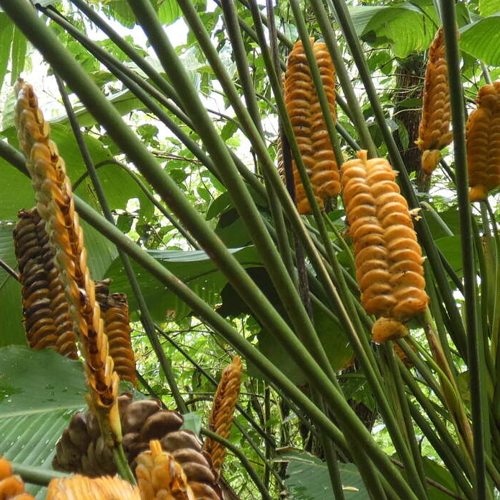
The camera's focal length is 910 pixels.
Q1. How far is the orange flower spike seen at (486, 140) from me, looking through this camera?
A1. Looks like 129.2 cm.

